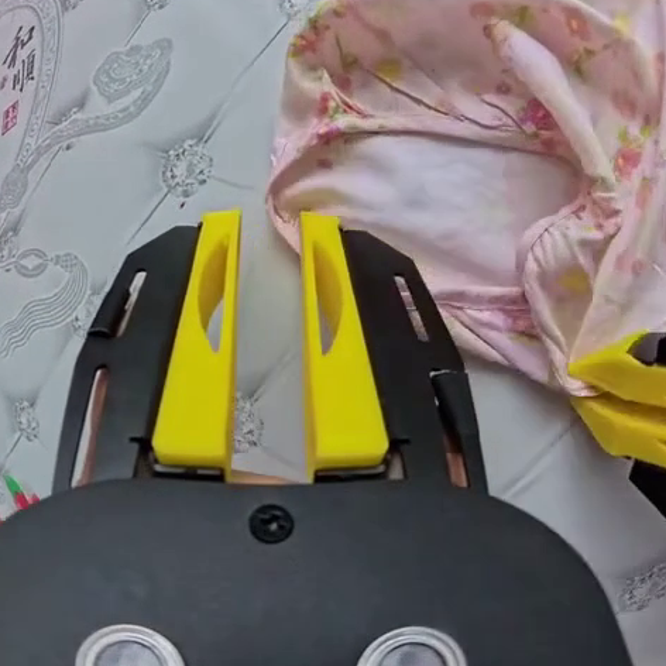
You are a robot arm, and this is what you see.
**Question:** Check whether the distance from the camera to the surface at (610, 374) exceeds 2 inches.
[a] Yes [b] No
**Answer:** a

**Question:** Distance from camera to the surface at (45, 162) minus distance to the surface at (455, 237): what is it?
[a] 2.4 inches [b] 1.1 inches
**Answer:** a

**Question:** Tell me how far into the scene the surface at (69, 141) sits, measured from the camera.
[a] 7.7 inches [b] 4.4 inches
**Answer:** a

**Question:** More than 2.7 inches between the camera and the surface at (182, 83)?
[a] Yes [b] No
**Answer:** a

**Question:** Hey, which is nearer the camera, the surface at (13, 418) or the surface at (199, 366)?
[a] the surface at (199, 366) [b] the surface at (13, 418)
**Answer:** a

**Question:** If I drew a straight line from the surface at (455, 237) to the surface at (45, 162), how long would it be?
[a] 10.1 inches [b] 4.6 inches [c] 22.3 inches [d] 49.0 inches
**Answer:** a

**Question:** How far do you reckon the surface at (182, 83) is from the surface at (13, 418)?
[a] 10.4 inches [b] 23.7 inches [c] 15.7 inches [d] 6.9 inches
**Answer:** a

